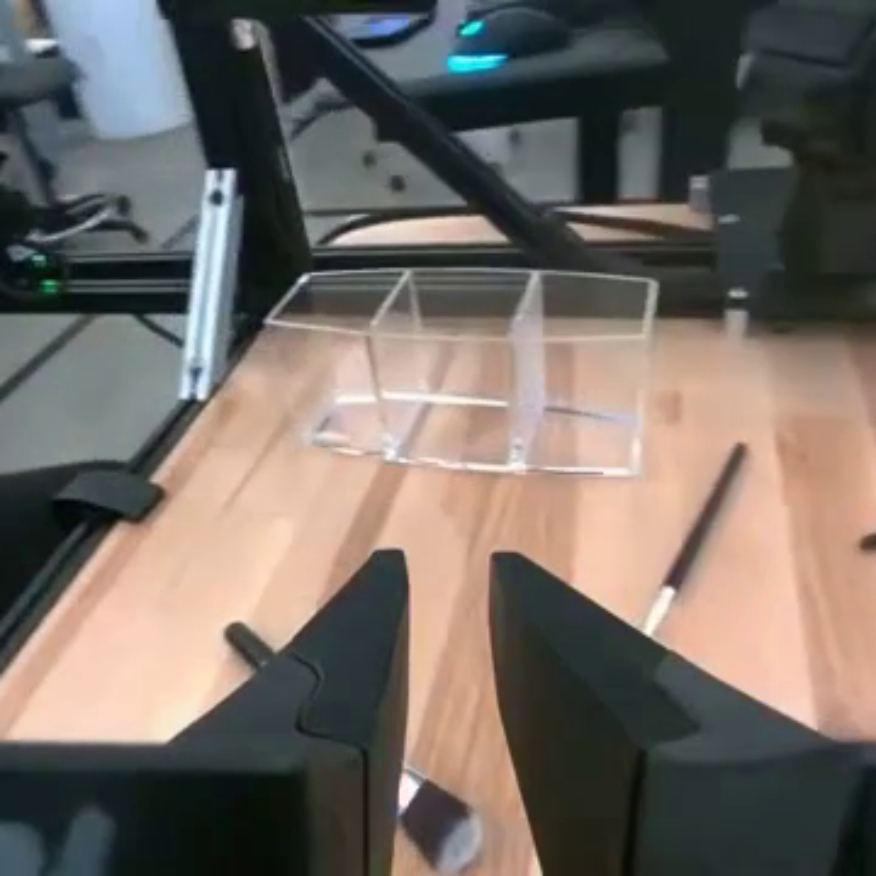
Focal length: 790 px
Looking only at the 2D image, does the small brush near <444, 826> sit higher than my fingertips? No.
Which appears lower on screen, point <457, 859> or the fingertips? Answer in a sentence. Point <457, 859> is lower in the shot.
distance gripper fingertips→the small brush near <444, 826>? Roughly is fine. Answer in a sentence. From the end effector fingertips to the small brush near <444, 826> it is 174 mm.
